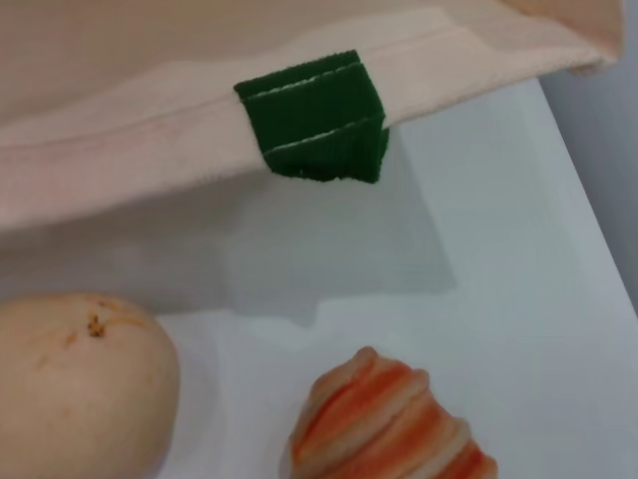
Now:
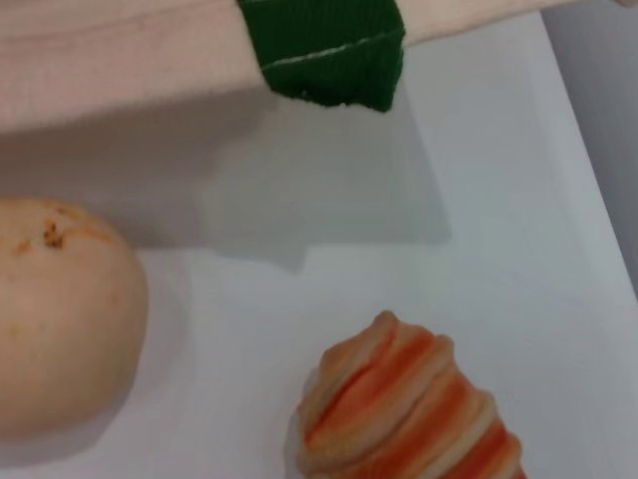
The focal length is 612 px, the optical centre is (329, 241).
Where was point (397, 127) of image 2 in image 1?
[399, 184]
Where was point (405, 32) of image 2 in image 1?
[385, 116]
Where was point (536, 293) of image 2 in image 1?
[542, 333]
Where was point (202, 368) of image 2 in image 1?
[228, 420]
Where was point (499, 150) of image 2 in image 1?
[499, 199]
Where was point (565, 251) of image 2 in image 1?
[569, 290]
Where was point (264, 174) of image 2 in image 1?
[278, 236]
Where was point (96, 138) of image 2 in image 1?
[127, 215]
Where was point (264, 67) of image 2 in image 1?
[265, 153]
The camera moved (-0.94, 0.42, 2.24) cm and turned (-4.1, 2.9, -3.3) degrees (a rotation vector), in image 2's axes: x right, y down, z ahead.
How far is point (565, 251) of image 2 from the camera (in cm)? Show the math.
In image 1: (569, 290)
Lens distortion: small
With the camera's turn undone = (569, 290) rotated by (4.1, -2.9, 3.3) degrees = (531, 258)
Shift in x = 531 − 565 = -34 px
Pixels from centre = 531 − 329 = 202 px
Depth = (focal length × move right − pixels from centre × move ahead) ÷ shift = (612 × (-0.94) − 202 × 2.24) ÷ (-34) = (-575.28 − 452.48) ÷ (-34) = -1027.76 ÷ (-34) = 30.2 cm
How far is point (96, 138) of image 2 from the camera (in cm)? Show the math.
In image 1: (127, 215)
Lens distortion: small
With the camera's turn undone = (127, 215) rotated by (4.1, -2.9, 3.3) degrees = (94, 157)
Shift in y = 157 − 138 = 19 px
Pixels from centre = 157 − 241 = -84 px
Depth = (focal length × move down − pixels from centre × move ahead) ÷ shift = (612 × 0.42 − (-84) × 2.24) ÷ 19 = (257.04 − (-188.16)) ÷ 19 = 445.2 ÷ 19 = 23.4 cm
